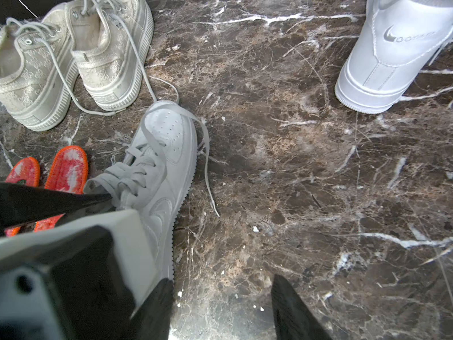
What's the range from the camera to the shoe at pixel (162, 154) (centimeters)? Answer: 21.5 centimeters
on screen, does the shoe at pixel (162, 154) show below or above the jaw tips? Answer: Above
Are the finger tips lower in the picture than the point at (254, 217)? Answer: Yes
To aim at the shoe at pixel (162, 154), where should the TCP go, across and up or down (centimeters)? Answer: Left by 6.6 centimeters / up by 1.2 centimeters
